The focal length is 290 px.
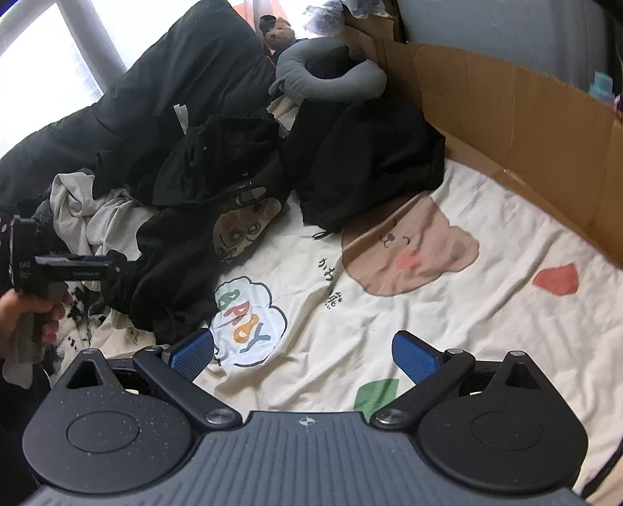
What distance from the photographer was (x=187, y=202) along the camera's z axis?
431mm

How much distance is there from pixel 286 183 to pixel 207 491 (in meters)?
0.485

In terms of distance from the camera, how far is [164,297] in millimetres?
415

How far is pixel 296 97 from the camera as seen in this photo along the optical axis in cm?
61.2

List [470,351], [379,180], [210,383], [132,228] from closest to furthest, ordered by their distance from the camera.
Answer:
[470,351]
[210,383]
[379,180]
[132,228]

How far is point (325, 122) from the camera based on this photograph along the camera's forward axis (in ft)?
1.521

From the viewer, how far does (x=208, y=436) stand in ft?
0.159

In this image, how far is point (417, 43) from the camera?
46.7 cm

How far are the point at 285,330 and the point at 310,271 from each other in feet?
0.310

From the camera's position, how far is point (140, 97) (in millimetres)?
591

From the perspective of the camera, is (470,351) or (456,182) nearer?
(470,351)

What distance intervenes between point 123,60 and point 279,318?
893mm

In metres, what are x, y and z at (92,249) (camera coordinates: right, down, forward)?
(-0.472, -0.028, 0.514)

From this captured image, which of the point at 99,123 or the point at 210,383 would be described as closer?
the point at 210,383

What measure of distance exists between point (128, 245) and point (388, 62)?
728 mm

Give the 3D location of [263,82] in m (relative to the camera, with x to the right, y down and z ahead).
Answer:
(-0.115, -0.479, 0.666)

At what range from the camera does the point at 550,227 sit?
312 mm

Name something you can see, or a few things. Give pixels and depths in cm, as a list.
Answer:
- small teddy bear (278,30): 64.4 cm
- grey neck pillow (322,78): 62.6 cm
- large black duvet (129,109): 59.1 cm
- cardboard wall (525,129): 34.0 cm
- cream cartoon bedsheet (428,311): 31.4 cm
